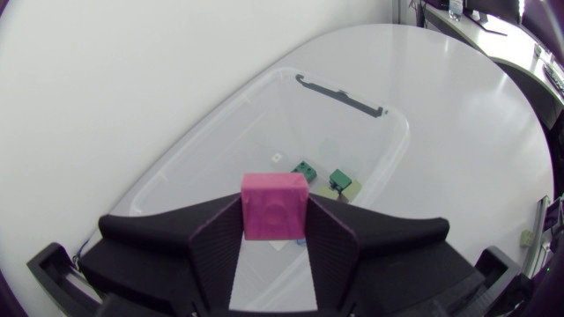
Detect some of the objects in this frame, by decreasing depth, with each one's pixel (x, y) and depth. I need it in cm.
green block: [308, 172], 32.4 cm
clear plastic bin: [274, 123], 29.1 cm
green block: [338, 180], 28.8 cm
green block: [326, 191], 28.6 cm
green block: [350, 192], 27.4 cm

